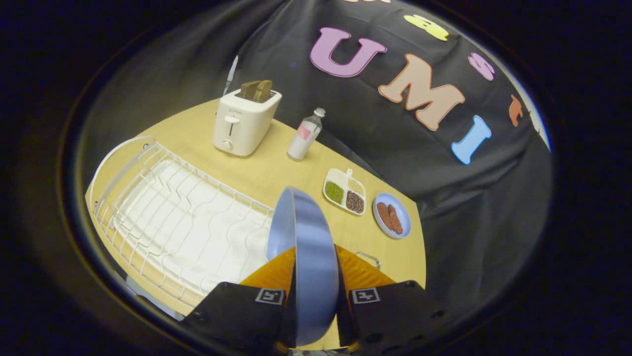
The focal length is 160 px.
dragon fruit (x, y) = Not in the image
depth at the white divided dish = 0.491 meters
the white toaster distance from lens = 0.313 meters
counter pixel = x=276, y=168
